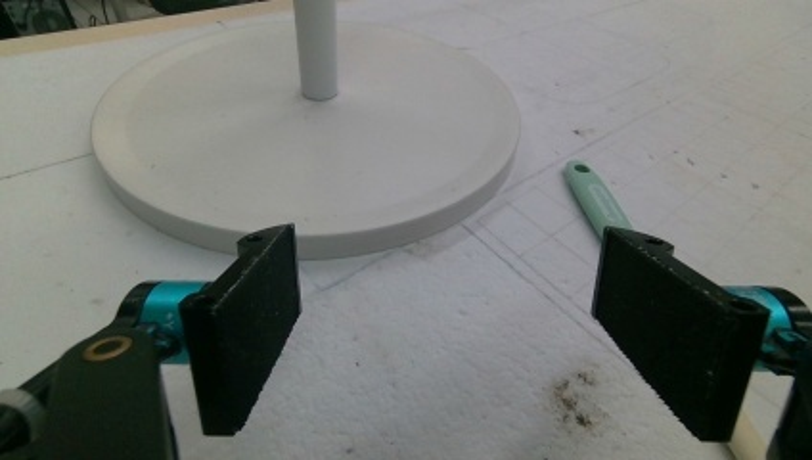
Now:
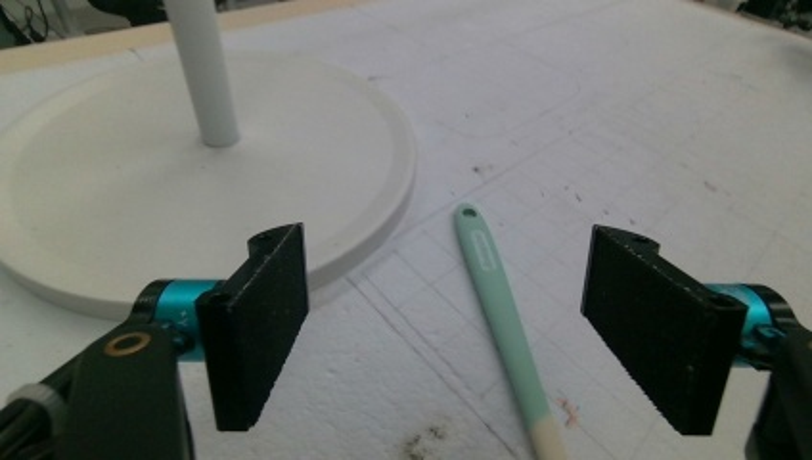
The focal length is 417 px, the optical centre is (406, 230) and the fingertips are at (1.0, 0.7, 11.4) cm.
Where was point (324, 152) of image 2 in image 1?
[424, 109]
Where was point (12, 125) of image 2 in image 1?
[118, 79]
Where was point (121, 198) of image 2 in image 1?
[229, 142]
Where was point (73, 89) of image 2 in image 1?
[169, 50]
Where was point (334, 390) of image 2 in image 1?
[468, 331]
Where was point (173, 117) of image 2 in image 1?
[270, 74]
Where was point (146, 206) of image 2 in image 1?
[254, 149]
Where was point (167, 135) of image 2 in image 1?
[266, 89]
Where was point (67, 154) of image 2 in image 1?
[174, 103]
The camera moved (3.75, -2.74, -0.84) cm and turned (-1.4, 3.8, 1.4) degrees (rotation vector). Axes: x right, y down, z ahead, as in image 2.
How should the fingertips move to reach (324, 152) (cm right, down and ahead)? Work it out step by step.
In image 1: (424, 109)
Lens distortion: small
Corrected for the turn = (424, 109) rotated by (1.4, -3.8, -1.4) degrees = (393, 98)
Shift in x = 393 − 324 = 69 px
Pixels from centre = 393 − 406 = -13 px
Depth = (focal length × move right − pixels from centre × move ahead) ÷ shift = (417 × 3.75 − (-13) × (-0.84)) ÷ 69 = (1563.75 − 10.92) ÷ 69 = 1552.83 ÷ 69 = 22.5 cm
Right of the camera = (x − centre x) × depth ÷ focal length = (324 − 406) × 22.5 ÷ 417 = -4.4 cm
Down from the camera = (y − centre y) × depth ÷ focal length = (152 − 230) × 22.5 ÷ 417 = -4.2 cm
From the fingertips = (right, down, depth) − fingertips = (-4.4, -4.2, 22.5) − (1.0, 0.7, 11.4) = (-5.4, -4.9, 11.1) cm
Would the fingertips close on that exact spot? no
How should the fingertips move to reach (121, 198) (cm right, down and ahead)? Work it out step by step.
In image 1: (229, 142)
Lens distortion: small
Corrected for the turn = (229, 142) rotated by (1.4, -3.8, -1.4) degrees = (192, 133)
Shift in x = 192 − 121 = 71 px
Pixels from centre = 192 − 406 = -214 px
Depth = (focal length × move right − pixels from centre × move ahead) ÷ shift = (417 × 3.75 − (-214) × (-0.84)) ÷ 71 = (1563.75 − 179.76) ÷ 71 = 1383.99 ÷ 71 = 19.5 cm
Right of the camera = (x − centre x) × depth ÷ focal length = (121 − 406) × 19.5 ÷ 417 = -13.3 cm
Down from the camera = (y − centre y) × depth ÷ focal length = (198 − 230) × 19.5 ÷ 417 = -1.5 cm
From the fingertips = (right, down, depth) − fingertips = (-13.3, -1.5, 19.5) − (1.0, 0.7, 11.4) = (-14.3, -2.2, 8.1) cm
Would the fingertips close on that exact spot? no
